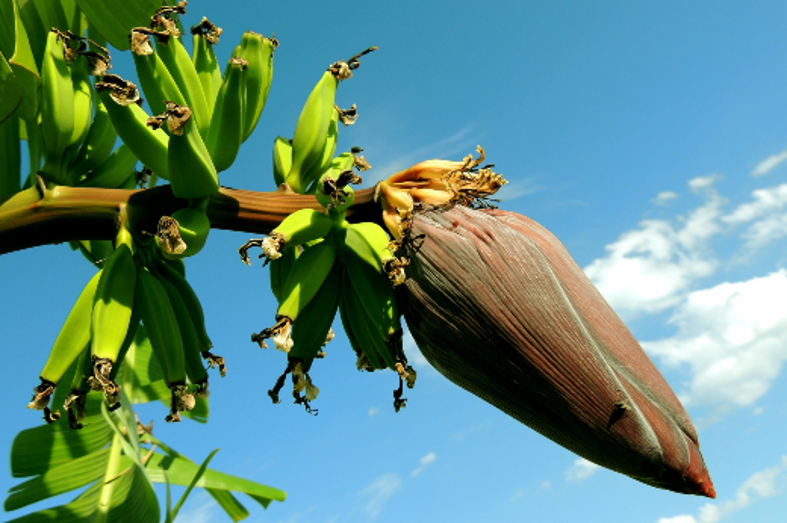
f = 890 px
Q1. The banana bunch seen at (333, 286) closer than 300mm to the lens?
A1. No

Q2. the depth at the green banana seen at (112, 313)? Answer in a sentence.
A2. The green banana seen at (112, 313) lies at roughly 562mm from the camera.

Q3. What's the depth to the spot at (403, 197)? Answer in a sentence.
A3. The camera's distance to the spot at (403, 197) comes out to 592mm.

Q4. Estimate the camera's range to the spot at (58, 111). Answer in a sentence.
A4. The camera's distance to the spot at (58, 111) comes out to 617mm.

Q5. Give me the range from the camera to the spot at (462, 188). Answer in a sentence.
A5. The z-distance from the camera to the spot at (462, 188) is 600mm.

